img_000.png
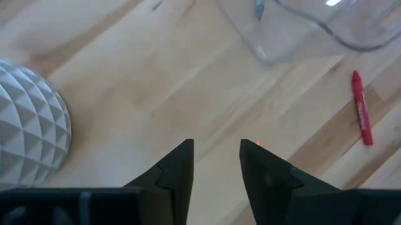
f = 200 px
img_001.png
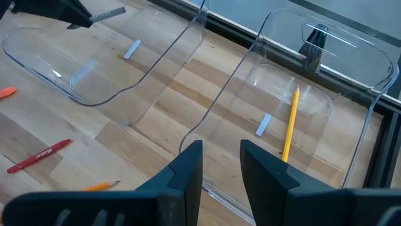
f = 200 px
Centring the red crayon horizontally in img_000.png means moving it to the left.
